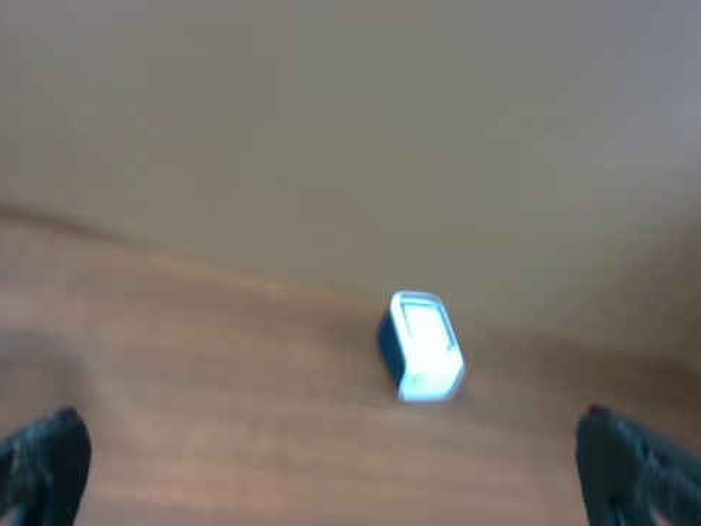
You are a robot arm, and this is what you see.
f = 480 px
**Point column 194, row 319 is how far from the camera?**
61.6 centimeters.

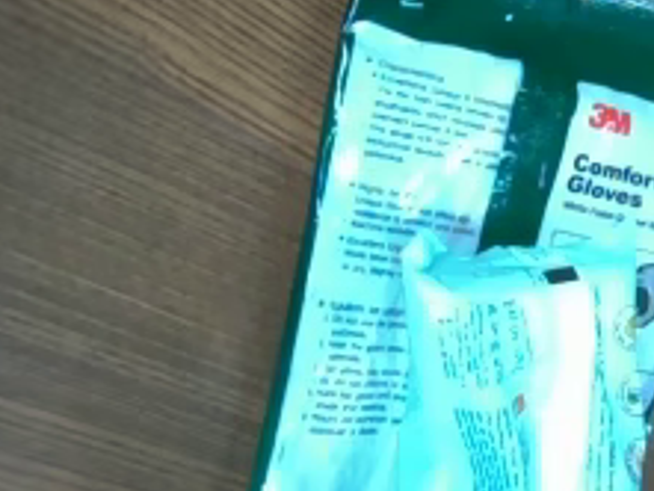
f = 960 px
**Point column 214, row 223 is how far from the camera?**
27.5 centimeters.

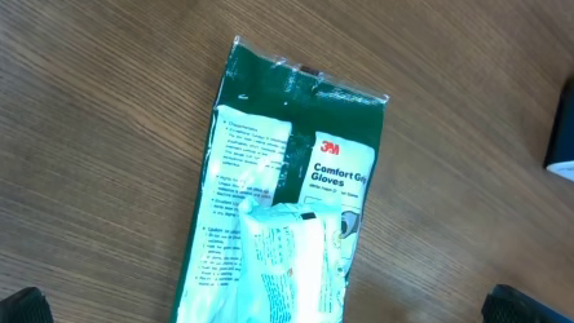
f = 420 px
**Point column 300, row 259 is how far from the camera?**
25.9 centimeters.

